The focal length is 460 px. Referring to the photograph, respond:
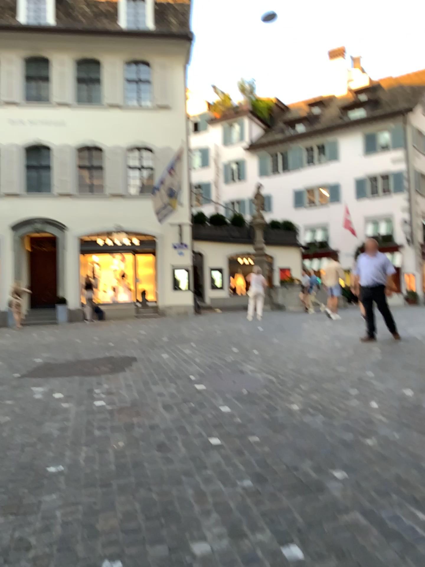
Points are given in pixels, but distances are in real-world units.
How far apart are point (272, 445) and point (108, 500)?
139 centimetres

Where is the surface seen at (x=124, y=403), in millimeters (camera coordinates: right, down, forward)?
(-899, 1290, 4770)

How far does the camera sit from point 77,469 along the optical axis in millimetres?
3180

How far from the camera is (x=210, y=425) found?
4.08 m

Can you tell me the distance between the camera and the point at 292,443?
366 centimetres

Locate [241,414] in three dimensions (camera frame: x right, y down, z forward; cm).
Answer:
(28, 129, 438)

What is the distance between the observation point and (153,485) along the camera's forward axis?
9.64 ft

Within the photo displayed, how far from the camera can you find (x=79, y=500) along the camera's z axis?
2.74 metres

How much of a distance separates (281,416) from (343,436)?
0.67 meters

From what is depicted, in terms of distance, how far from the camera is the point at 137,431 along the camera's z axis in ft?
12.9

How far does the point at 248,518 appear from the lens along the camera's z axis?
256 cm

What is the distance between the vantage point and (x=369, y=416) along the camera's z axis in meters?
4.24

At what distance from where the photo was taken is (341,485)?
296 cm

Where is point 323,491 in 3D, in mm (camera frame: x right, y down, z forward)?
(690, 1325, 2873)
